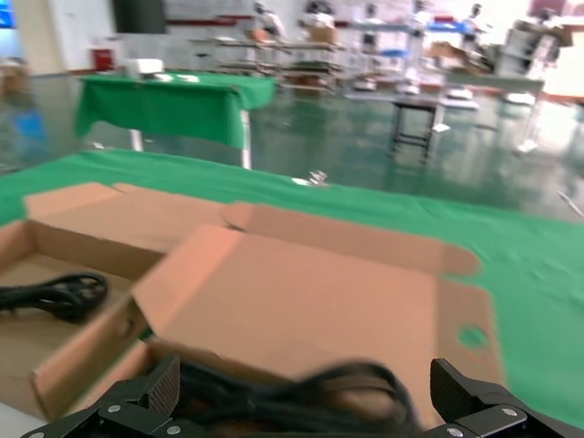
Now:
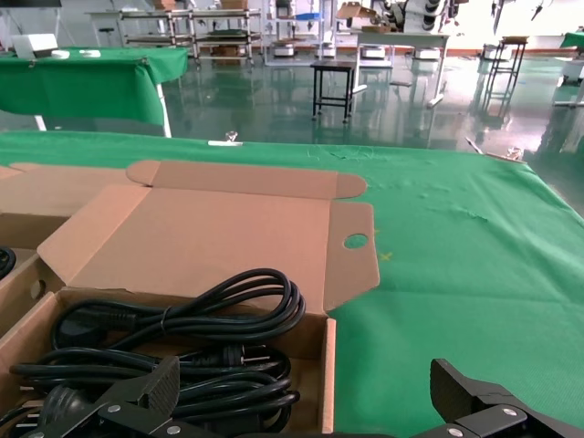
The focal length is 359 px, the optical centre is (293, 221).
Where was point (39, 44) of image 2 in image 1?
[146, 67]
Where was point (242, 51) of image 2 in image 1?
[323, 82]
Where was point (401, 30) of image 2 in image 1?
[492, 72]
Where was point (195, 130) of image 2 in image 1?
[269, 153]
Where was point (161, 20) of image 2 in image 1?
[250, 49]
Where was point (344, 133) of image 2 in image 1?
[420, 173]
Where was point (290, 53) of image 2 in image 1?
[370, 86]
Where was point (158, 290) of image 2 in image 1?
[248, 360]
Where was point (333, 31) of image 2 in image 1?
[416, 68]
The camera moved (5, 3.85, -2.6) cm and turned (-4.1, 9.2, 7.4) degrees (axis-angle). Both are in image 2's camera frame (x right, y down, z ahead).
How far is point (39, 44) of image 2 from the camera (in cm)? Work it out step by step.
Same point in image 1: (146, 67)
Lens distortion: small
Corrected for the turn = (146, 67) rotated by (4.1, -9.2, -7.4) degrees = (43, 47)
Parallax in x = 43 − 39 = 4 px, too small to triangulate
Depth by eye ≈ 223.1 cm
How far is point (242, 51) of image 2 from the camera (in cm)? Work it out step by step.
Same point in image 1: (323, 82)
Lens distortion: small
Corrected for the turn = (323, 82) rotated by (4.1, -9.2, -7.4) degrees = (245, 52)
Parallax in x = 245 − 242 = 3 px, too small to triangulate
Depth by eye ≈ 531.3 cm
